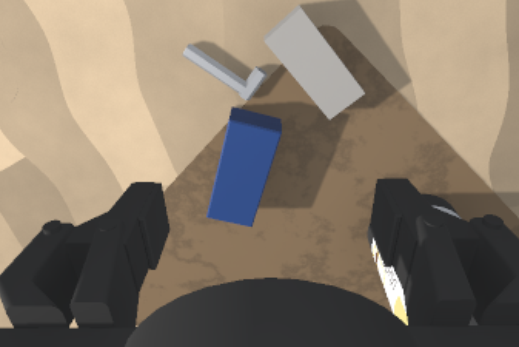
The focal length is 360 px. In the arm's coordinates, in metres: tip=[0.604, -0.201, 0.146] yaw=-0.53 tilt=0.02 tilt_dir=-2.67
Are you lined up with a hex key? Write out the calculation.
Hex key: at (227, 74)
Spot straight below the gripper: (268, 89)
Error right in the picture: about -0.025 m
Error up in the picture: about 0.012 m
Picture right, in the arm's axes = (cos(yaw), sin(yaw)) = (cos(-0.53), sin(-0.53)) = (0.863, -0.506)
Picture up, in the arm's axes = (-sin(yaw), cos(yaw)) = (0.506, 0.863)
Move = error right * picture right + error up * picture up = -0.025 * (0.863, -0.506) + 0.012 * (0.506, 0.863) = (-0.016, 0.023) m
Target = tip + move = (0.604, -0.201) + (-0.016, 0.023) = (0.588, -0.178) m
Length of the move = sqrt((-0.016)^2 + 0.023^2) = 0.028 m
Lined up (within 0.02 m)? 0.028 >= 0.02, so no
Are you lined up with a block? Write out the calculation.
Block: at (313, 62)
Spot straight below the gripper: (268, 89)
Error right in the picture: about 0.026 m
Error up in the picture: about 0.021 m
Picture right, in the arm's axes = (cos(yaw), sin(yaw)) = (cos(-0.53), sin(-0.53)) = (0.863, -0.506)
Picture up, in the arm's axes = (-sin(yaw), cos(yaw)) = (0.506, 0.863)
Move = error right * picture right + error up * picture up = 0.026 * (0.863, -0.506) + 0.021 * (0.506, 0.863) = (0.033, 0.005) m
Target = tip + move = (0.604, -0.201) + (0.033, 0.005) = (0.637, -0.196) m
Length of the move = sqrt(0.033^2 + 0.005^2) = 0.033 m
Lined up (within 0.02 m)? 0.033 >= 0.02, so no
